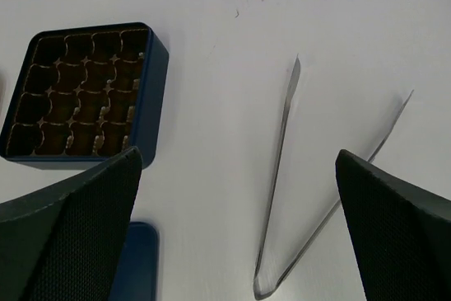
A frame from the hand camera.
1. For a two-finger grasp, how wide is the tray @ (87, 99)? Use inches.
7.7 inches.
2. From this vantage point, how far off is the tray @ (87, 99)? Use inches.
16.0 inches.
